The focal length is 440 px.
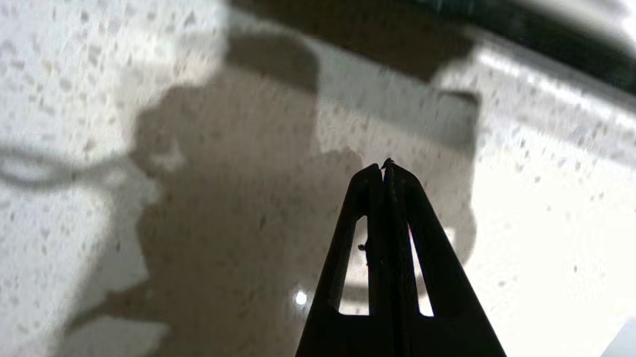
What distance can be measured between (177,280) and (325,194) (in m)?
0.076

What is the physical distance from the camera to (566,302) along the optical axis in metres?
0.191

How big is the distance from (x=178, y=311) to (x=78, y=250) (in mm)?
49

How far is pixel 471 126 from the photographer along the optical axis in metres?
0.166

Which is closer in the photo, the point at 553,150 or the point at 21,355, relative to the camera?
the point at 553,150

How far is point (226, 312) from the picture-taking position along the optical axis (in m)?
0.197

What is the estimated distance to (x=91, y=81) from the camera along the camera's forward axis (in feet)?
0.545

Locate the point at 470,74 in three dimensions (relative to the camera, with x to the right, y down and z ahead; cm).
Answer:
(5.6, -3.8, 16.0)

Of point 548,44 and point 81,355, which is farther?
point 81,355

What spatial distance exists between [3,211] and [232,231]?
0.092 m

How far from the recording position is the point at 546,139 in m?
0.167

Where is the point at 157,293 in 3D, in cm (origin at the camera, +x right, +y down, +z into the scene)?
(-7.0, 5.1, 19.5)

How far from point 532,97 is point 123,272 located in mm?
181

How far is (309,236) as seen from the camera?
0.184 meters

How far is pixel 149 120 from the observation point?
0.170 meters

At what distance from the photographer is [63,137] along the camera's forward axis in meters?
0.173

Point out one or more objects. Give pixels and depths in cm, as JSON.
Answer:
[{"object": "speckled counter", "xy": [49, 55], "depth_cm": 16.3}]
